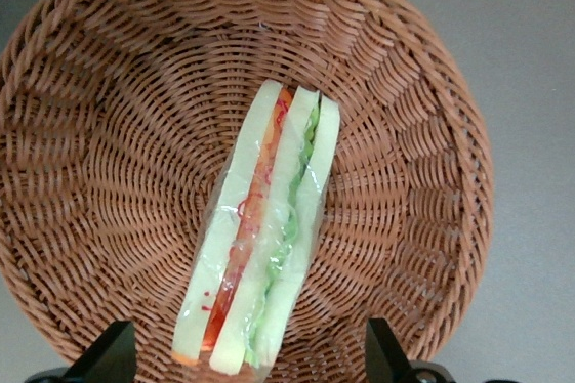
(1) Figure out whether the basket at (98, 185) lies left or right of the hand.
(A) left (B) right
Solution: (A)
(2) How far am I from the sandwich at (259, 262), measured at the fingertips?
(A) 1.3 cm (B) 2.8 cm (C) 5.9 cm
Solution: (B)
(3) What's the image-vertical offset of the basket at (98, 185) from the gripper's line in the wrist camera?
(A) up by 4.4 cm (B) down by 4.4 cm
Solution: (A)
(4) How far is the basket at (98, 185) beyond where the jaws currently end, along the gripper axis?
(A) 17.2 cm (B) 11.4 cm (C) 25.9 cm (D) 7.5 cm
Solution: (B)
